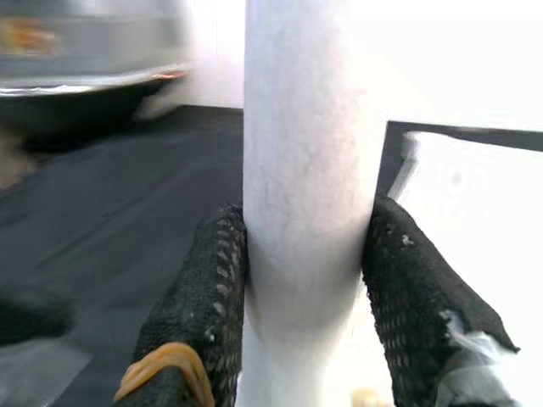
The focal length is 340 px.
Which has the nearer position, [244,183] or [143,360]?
[143,360]

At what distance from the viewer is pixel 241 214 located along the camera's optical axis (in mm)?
87

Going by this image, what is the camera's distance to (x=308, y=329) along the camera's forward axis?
0.285 ft

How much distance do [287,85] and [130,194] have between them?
0.35 metres

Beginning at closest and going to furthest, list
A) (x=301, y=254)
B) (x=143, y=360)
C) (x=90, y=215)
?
(x=143, y=360) → (x=301, y=254) → (x=90, y=215)

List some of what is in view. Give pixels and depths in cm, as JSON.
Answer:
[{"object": "leg", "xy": [305, 170], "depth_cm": 6.9}]

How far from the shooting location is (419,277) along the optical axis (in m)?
0.06

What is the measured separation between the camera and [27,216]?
1.149 feet

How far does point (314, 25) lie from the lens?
6.0 cm

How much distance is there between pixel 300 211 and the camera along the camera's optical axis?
0.07 m

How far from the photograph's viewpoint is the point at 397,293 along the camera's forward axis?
66 millimetres

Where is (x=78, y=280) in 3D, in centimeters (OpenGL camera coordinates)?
(-15.8, -6.5, -28.0)

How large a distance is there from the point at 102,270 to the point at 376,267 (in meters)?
0.27

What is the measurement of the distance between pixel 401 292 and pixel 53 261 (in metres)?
0.32

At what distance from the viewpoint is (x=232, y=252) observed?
0.242 ft

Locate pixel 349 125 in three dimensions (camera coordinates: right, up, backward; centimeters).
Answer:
(1.5, 1.4, -6.6)

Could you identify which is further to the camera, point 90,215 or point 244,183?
point 90,215

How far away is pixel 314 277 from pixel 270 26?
0.174ft
